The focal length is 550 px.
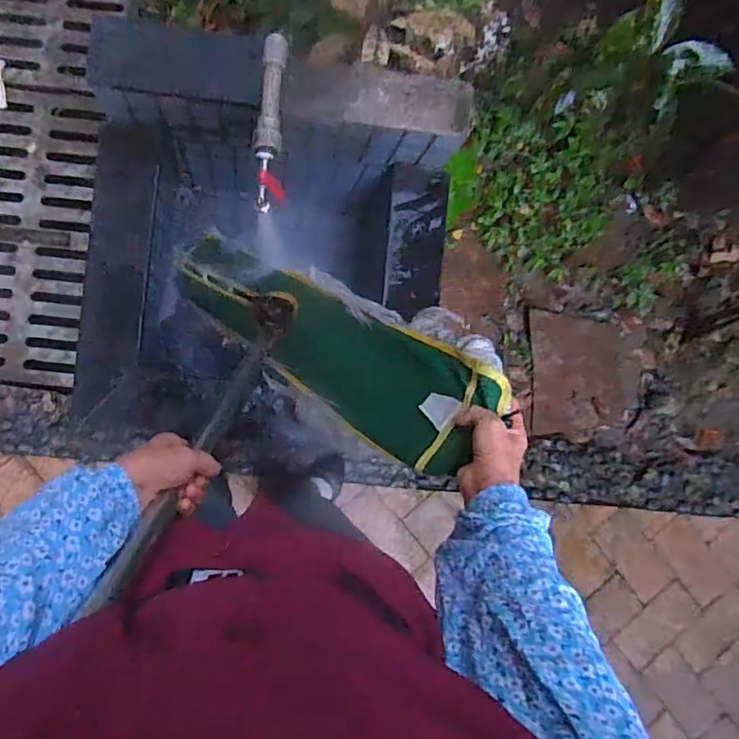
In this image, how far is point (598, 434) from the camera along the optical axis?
1.480m

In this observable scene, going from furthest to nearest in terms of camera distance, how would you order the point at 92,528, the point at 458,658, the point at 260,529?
the point at 260,529
the point at 458,658
the point at 92,528

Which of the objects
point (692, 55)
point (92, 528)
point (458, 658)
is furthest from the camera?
point (692, 55)

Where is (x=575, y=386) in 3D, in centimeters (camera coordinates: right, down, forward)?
(50.5, 4.4, 145.8)

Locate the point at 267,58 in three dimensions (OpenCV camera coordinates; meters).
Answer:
(-0.146, -0.434, 0.760)

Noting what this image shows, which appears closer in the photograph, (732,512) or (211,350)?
(211,350)

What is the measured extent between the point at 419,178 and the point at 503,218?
471 millimetres

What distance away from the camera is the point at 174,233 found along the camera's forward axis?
1111 millimetres

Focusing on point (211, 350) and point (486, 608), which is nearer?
point (486, 608)

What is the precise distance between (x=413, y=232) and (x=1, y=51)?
3.497 ft

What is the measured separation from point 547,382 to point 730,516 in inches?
22.55

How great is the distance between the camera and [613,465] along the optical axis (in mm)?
1482

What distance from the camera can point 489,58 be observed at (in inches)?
55.16

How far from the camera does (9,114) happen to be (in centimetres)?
115.8

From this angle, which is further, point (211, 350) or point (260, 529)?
point (211, 350)

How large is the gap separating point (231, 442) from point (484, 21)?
46.39 inches

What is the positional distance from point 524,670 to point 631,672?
124.1 centimetres

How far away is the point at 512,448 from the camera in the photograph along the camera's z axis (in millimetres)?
559

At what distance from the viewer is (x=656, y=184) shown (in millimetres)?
1443

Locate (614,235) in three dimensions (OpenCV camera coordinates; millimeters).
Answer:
(591, -328, 1443)

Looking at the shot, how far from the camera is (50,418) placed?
1.158 m

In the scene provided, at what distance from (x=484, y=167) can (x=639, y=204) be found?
393 mm

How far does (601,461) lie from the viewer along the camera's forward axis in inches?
58.02
